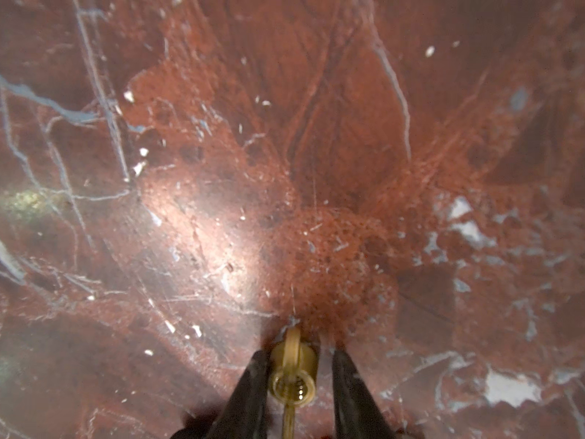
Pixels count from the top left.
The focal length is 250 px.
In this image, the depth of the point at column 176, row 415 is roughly 12 cm.
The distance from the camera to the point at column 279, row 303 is 9 cm.
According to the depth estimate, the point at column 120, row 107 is 8 cm from the camera.
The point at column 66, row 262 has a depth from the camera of 10 cm.
